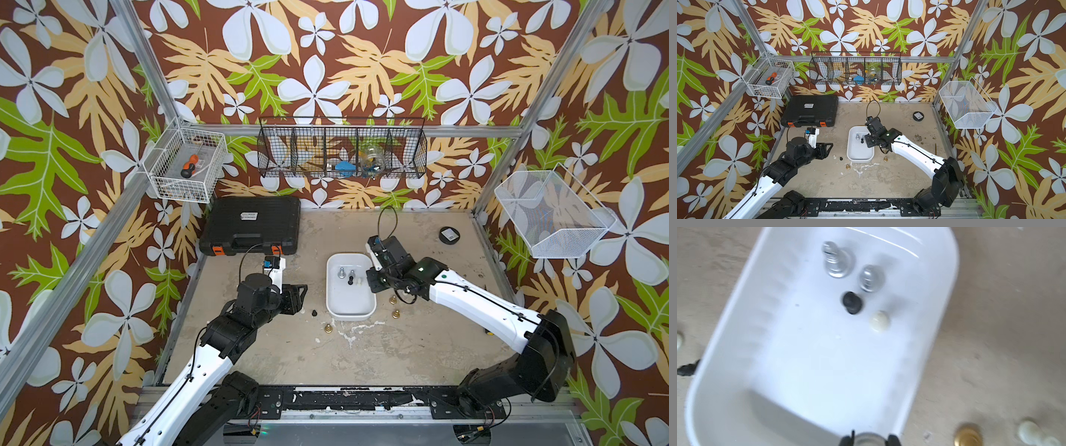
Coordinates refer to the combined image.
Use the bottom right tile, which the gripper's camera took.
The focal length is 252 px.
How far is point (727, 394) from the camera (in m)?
0.231
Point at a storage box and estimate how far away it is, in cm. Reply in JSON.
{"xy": [733, 331], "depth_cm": 21.7}
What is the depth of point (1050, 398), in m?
0.239
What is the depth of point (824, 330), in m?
0.263
